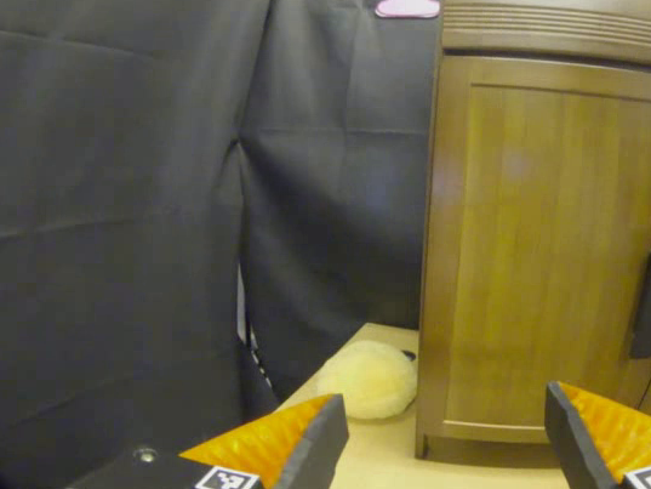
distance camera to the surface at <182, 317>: 93.2 centimetres
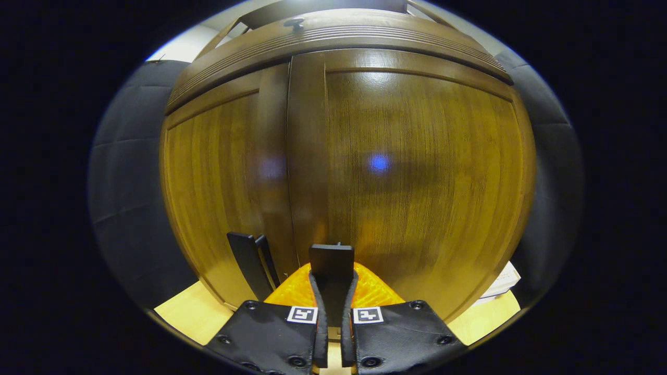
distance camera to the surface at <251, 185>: 13.2 centimetres
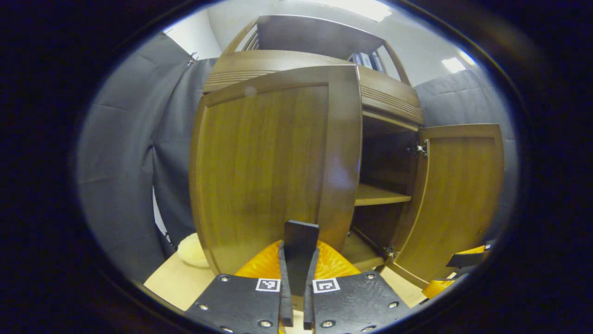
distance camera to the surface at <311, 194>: 14.8 centimetres
